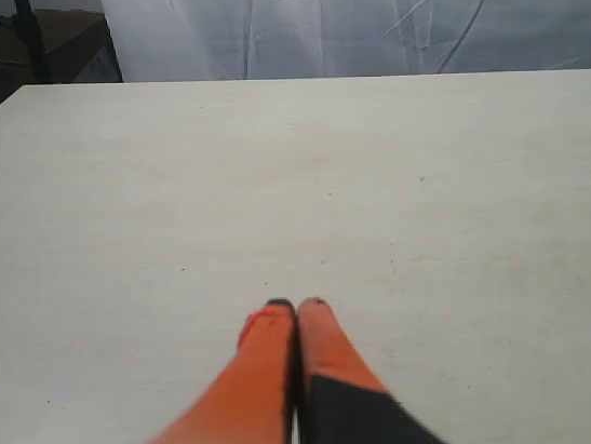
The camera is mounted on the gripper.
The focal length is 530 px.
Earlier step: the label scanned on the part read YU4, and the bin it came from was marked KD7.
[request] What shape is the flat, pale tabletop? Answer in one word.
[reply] Rectangular
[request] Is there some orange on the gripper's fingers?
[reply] Yes, there is.
[request] Please tell me the depth of the spot seen at 30,32 as seen from the camera.
[reply] Its depth is about 769 mm.
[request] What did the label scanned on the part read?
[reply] The label scanned on the part read YU4.
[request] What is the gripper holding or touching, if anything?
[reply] The gripper isn't holding anything that can be seen.
